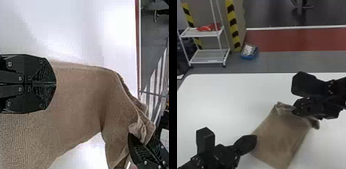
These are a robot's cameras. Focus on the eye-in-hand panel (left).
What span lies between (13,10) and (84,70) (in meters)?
0.156

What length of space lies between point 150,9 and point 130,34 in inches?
135.82

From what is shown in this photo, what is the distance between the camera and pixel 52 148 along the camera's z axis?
0.273 metres

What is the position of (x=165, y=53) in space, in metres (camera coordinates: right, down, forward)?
(3.259, -1.264, 5.705)

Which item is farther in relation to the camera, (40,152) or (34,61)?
(40,152)

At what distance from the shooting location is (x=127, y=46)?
47.9 centimetres

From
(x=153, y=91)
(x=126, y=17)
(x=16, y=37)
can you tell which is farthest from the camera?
(x=153, y=91)

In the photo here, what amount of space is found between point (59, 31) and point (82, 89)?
118mm

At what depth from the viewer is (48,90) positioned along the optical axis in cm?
18.0

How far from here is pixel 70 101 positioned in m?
0.297

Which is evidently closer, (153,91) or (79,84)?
(79,84)

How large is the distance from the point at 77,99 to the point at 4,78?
184mm

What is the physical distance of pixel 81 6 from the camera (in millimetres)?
279

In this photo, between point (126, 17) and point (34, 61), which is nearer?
point (34, 61)

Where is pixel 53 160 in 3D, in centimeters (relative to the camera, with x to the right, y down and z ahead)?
(-5.4, 13.4, 27.7)

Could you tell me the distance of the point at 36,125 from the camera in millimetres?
233

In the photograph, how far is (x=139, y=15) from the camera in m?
2.752

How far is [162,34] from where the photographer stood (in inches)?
185.42

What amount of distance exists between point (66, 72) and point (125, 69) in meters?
0.289

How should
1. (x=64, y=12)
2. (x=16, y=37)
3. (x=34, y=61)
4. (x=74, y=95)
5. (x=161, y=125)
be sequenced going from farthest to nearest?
(x=161, y=125) > (x=74, y=95) > (x=64, y=12) > (x=16, y=37) > (x=34, y=61)

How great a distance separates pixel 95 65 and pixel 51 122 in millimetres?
161

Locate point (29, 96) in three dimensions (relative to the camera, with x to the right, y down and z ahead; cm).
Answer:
(-5.4, 1.2, 16.3)

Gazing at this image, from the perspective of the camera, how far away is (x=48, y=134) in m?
0.262
